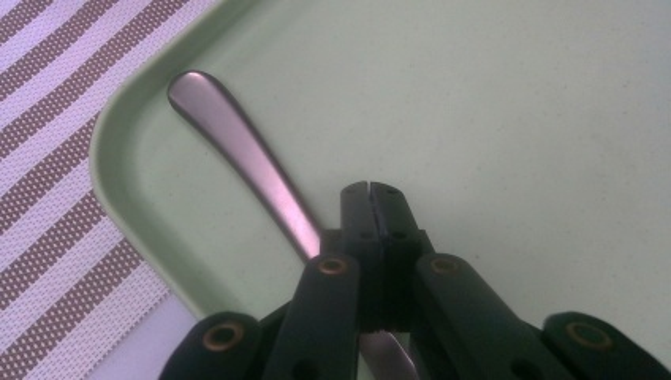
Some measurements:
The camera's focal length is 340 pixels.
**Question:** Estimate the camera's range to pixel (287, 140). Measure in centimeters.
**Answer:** 12.3cm

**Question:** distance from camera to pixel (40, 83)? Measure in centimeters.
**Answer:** 13.4cm

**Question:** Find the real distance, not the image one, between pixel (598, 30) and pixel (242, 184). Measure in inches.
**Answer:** 5.7in

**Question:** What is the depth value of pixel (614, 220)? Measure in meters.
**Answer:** 0.114m

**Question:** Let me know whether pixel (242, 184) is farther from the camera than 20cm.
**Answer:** no

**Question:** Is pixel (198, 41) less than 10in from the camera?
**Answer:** yes

